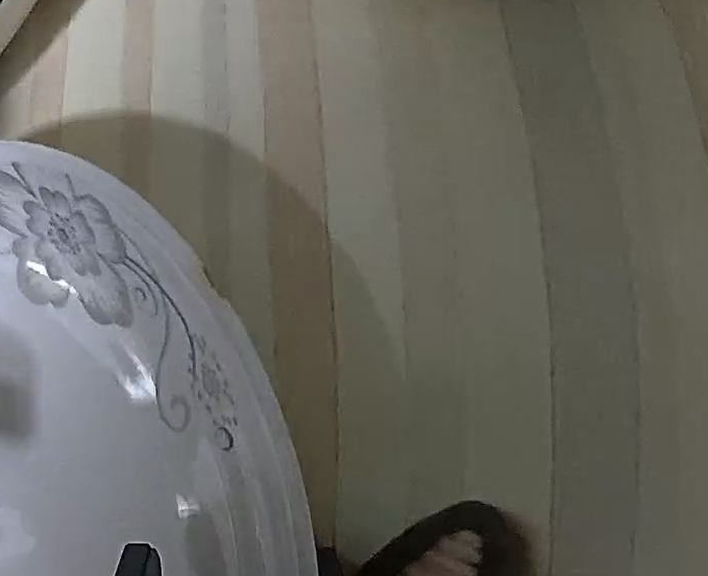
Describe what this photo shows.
A shiny white dish with a grey floral pattern fills the left side, partly cut off by the edge of the photo. It casts a shadow on a striped surface in muted cream, tan and grey-green. Dark objects poke in along the bottom edge, including a blurry one with a pinkish area.
Compute the norm of the vector from point (44,214) to the plate at (49,487). Reply in plain English.
Measured in 3D, the distance from point (44,214) to the plate at (49,487) is 6.9 cm.
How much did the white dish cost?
The photo can't show its price.
distance from camera to the plate at (49,487)? Reply in plain English.
In this image, the depth of the plate at (49,487) is roughly 13.9 cm.
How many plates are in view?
One
